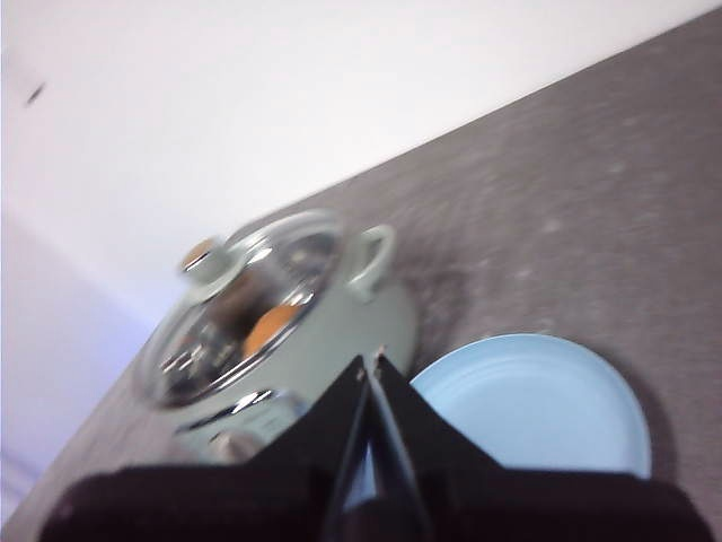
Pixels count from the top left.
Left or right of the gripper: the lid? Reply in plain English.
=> Left, that's it.
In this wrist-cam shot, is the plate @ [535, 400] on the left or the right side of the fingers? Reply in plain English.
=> Right, as far as I can tell.
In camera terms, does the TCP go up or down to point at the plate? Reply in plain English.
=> Down, in its own frame.
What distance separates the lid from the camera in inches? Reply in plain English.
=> 21.7 inches or so.
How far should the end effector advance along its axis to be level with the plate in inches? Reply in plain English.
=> The plate: 7.5 inches.
